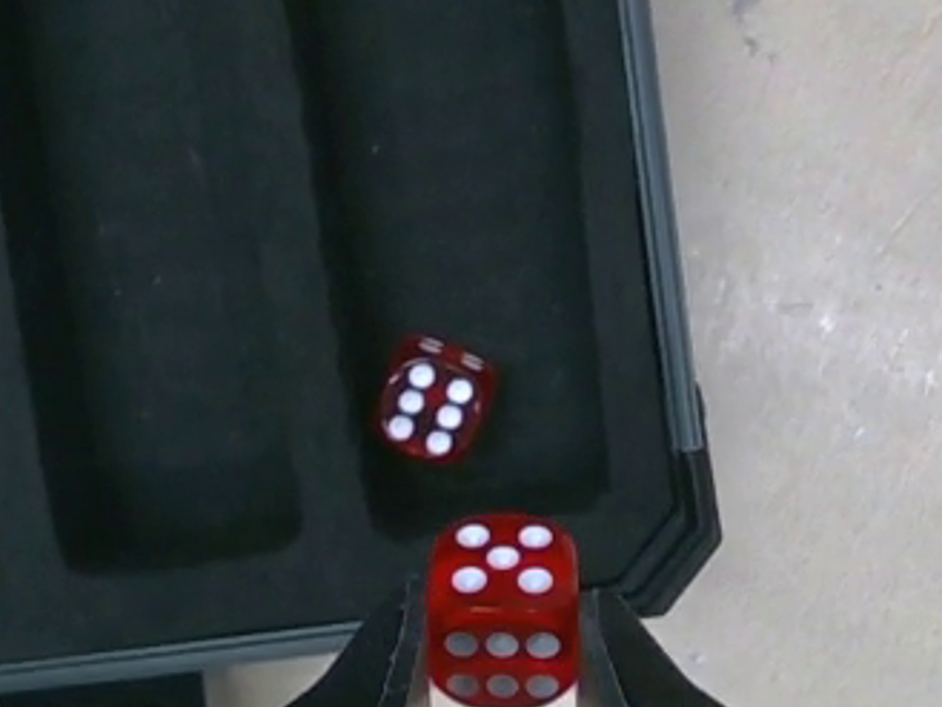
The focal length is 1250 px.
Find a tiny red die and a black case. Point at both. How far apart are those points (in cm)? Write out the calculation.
Tiny red die: at (439, 379), depth: about 20.8 cm
Black case: at (230, 44), depth: about 21.8 cm
Difference in the image plane: about 6.9 cm
Depth difference = 21.8 - 20.8 = 1.0 cm
Total distance = sqrt(difference in the image plane^2 + depth difference^2) = sqrt(6.9^2 + 1.0^2) = 7.0 cm
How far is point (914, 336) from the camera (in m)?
0.25
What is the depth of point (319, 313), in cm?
20.2
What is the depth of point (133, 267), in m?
0.22
